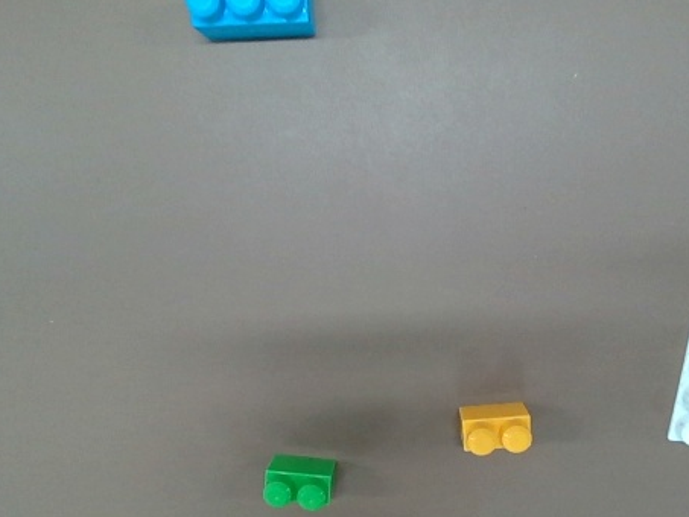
<question>Explaining to a person looking back at the camera: is the yellow block at (x=495, y=428) on their left or right relative to the green brick at (x=300, y=484)?
[1] left
[2] right</question>
<answer>1</answer>
<question>If the camera pans left, will the yellow block at (x=495, y=428) drift toward the middle of the frame?
[1] yes
[2] no</question>
<answer>2</answer>
